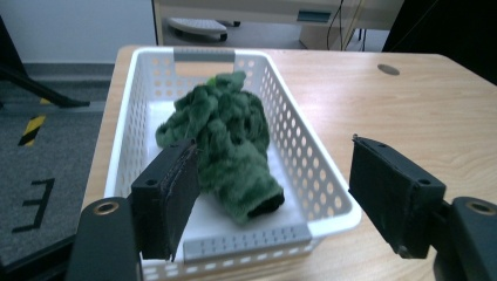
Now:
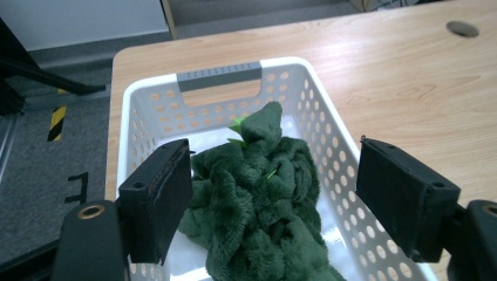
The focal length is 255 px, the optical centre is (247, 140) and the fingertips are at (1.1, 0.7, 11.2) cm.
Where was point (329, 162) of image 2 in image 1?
[281, 126]
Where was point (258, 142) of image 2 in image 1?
[226, 84]
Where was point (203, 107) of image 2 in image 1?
[188, 78]
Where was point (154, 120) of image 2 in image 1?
[150, 82]
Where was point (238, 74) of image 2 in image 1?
[218, 56]
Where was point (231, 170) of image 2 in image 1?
[207, 97]
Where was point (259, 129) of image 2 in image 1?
[228, 78]
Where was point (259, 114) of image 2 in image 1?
[229, 74]
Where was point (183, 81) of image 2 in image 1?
[177, 53]
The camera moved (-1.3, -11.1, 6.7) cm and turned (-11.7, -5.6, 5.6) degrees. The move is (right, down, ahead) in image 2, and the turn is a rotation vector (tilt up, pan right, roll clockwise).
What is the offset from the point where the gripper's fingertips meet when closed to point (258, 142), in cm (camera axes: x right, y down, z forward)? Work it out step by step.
In image 1: (226, 84)
Lens distortion: small
Without the rotation = (226, 84) rotated by (11.7, 5.6, -5.6) degrees = (242, 28)
Disparity in y = 28 - 142 = -114 px
Pixels from centre = 28 - 140 = -112 px
Depth = (focal length · move down - pixels from centre · move ahead) / disparity = (255 · (-11.1) - (-112) · 6.7) / (-114) = (-2830.5 - (-750.4)) / (-114) = -2080.1 / (-114) = 18.2 cm
Right of the camera = (x - centre x) · depth / focal length = (258 - 247) · 18.2 / 255 = 0.8 cm
Down from the camera = (y - centre y) · depth / focal length = (142 - 140) · 18.2 / 255 = 0.1 cm
From the fingertips = (right, down, depth) - fingertips = (0.8, 0.1, 18.2) - (1.1, 0.7, 11.2) = (-0.3, -0.6, 7.0) cm
Between the fingers? no
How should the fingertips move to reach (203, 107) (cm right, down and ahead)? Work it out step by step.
In image 1: (188, 78)
Lens distortion: small
Without the rotation = (188, 78) rotated by (11.7, 5.6, -5.6) degrees = (202, 26)
Disparity in y = 26 - 107 = -81 px
Pixels from centre = 26 - 140 = -114 px
Depth = (focal length · move down - pixels from centre · move ahead) / disparity = (255 · (-11.1) - (-114) · 6.7) / (-81) = (-2830.5 - (-763.8)) / (-81) = -2066.7 / (-81) = 25.5 cm
Right of the camera = (x - centre x) · depth / focal length = (203 - 247) · 25.5 / 255 = -4.4 cm
Down from the camera = (y - centre y) · depth / focal length = (107 - 140) · 25.5 / 255 = -3.3 cm
From the fingertips = (right, down, depth) - fingertips = (-4.4, -3.3, 25.5) - (1.1, 0.7, 11.2) = (-5.5, -4.0, 14.3) cm
Between the fingers? no
